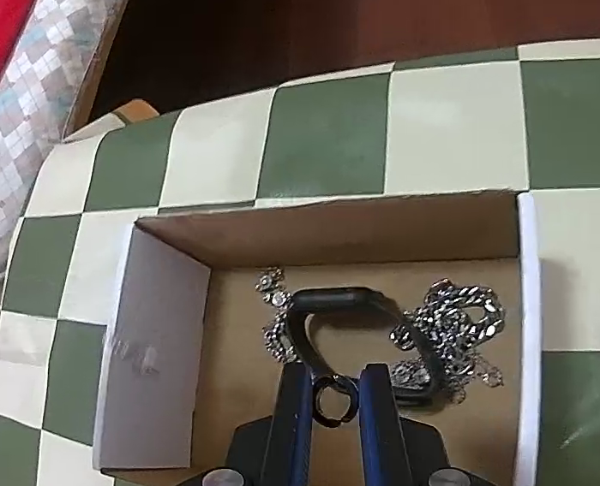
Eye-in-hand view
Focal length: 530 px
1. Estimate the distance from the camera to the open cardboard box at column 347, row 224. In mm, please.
~222 mm
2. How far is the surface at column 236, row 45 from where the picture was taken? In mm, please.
~1006 mm
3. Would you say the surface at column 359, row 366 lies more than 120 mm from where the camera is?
yep
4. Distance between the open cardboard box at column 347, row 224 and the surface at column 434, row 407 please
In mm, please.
~93 mm
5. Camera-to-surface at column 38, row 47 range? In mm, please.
~491 mm
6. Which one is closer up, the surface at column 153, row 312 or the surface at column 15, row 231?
the surface at column 153, row 312
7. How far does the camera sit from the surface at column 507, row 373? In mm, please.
~219 mm
